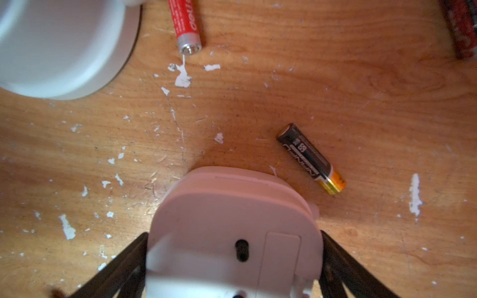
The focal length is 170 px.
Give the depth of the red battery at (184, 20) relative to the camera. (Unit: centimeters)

About 9.4 cm from the camera.

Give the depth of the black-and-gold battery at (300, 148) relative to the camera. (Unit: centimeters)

About 9.9 cm from the camera.

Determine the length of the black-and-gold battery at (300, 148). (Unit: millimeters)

I make the black-and-gold battery at (300, 148) about 50 mm.

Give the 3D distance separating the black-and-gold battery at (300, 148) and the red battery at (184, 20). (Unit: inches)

Roughly 3.7 in in a straight line.

